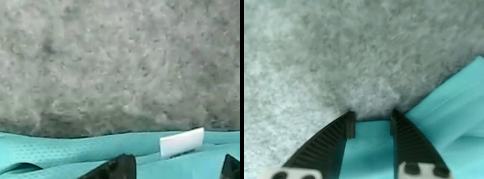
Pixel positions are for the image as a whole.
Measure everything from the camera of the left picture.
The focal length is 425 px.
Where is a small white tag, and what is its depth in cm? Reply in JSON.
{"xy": [181, 143], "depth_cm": 15.3}
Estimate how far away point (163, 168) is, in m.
0.151
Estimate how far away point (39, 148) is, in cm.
14.6
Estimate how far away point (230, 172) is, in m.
0.126
